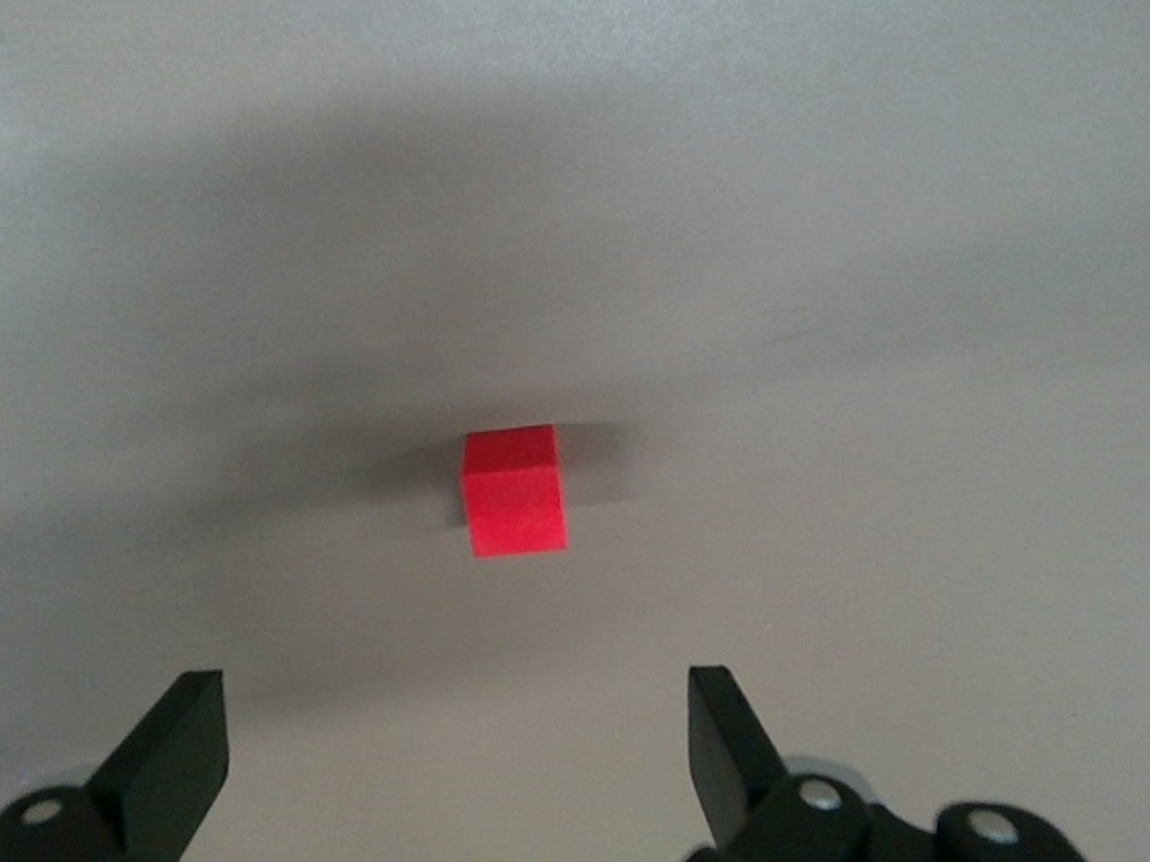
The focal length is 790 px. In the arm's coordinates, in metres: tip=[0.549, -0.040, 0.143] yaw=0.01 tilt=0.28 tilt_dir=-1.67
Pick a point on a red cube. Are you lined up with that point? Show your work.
Red cube: at (512, 487)
Spot straight below the gripper: (489, 399)
Error right in the image ≈ 0.010 m
Error up in the image ≈ -0.021 m
Image right, in the arm's axes = (cos(yaw), sin(yaw)) = (cos(0.01), sin(0.01)) = (1.000, 0.010)
Image up, in the arm's axes = (-sin(yaw), cos(yaw)) = (-0.010, 1.000)
Move = error right × image right + error up × image up = 0.010 × (1.000, 0.010) + (-0.021) × (-0.010, 1.000) = (0.010, -0.021) m
Target = tip + move = (0.549, -0.040) + (0.010, -0.021) = (0.559, -0.061) m
Distance to move = √(0.010² + (-0.021)²) = 0.023 m
Lined up (within 0.02 m)? 0.023 ≥ 0.02, so no
